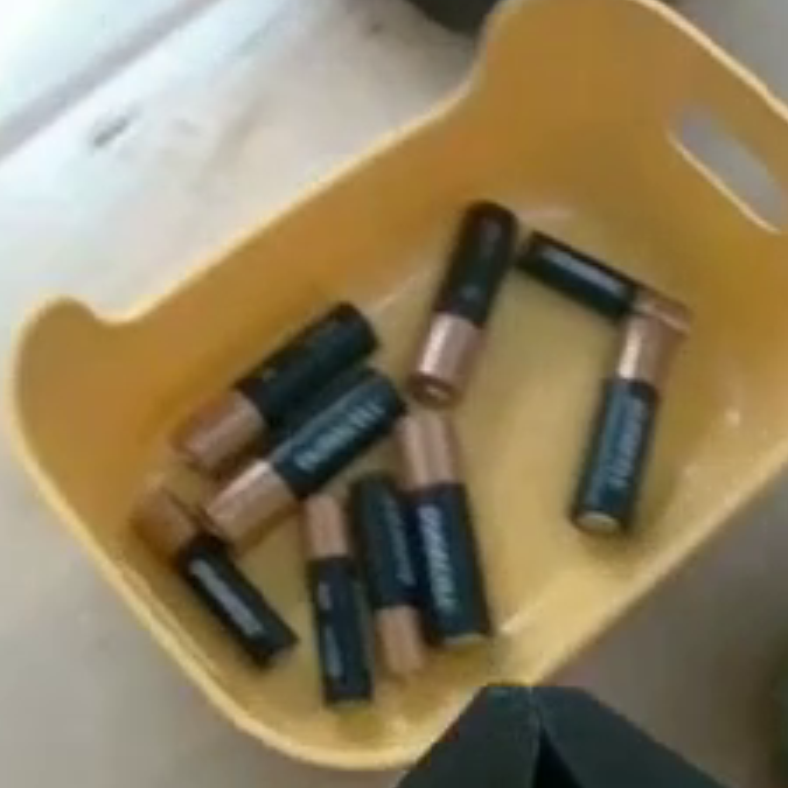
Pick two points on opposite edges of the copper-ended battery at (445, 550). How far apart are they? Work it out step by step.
Real span: about 5.0 cm
Edge pixels: (418, 410), (463, 641)
Span in pixels = sqrt((463 - 418)^2 + (641 - 410)^2) = 235 px
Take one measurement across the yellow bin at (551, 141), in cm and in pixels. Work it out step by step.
Real span: about 10.9 cm
Edge pixels: (345, 171), (632, 602)
Span in pixels = sqrt((632 - 345)^2 + (602 - 171)^2) = 518 px
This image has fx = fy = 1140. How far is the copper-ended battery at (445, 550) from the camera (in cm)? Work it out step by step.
Distance from the camera = focal length * real span / span in pixels = 1140 * 5.0 / 235 = 24.3 cm
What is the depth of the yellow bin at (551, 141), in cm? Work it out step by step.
Distance from the camera = focal length * real span / span in pixels = 1140 * 10.9 / 518 = 24.0 cm
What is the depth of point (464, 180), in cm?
25.8
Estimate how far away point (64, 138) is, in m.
0.274
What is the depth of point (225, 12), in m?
0.291
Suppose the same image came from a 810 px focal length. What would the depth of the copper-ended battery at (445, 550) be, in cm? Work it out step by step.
Distance from the camera = focal length * real span / span in pixels = 810 * 5.0 / 235 = 17.2 cm
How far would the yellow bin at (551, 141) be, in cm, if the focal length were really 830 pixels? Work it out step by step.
Distance from the camera = focal length * real span / span in pixels = 830 * 10.9 / 518 = 17.5 cm
